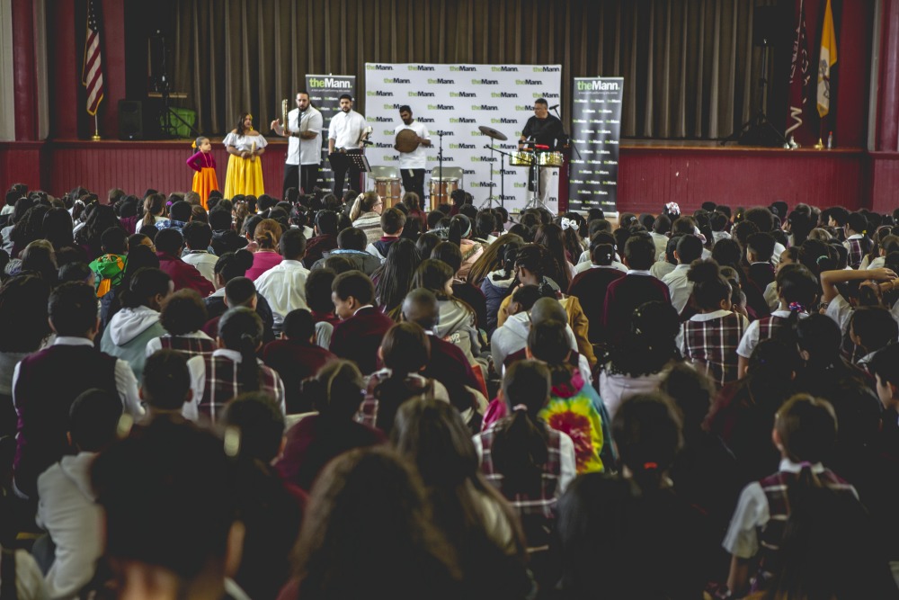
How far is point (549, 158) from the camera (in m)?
13.367
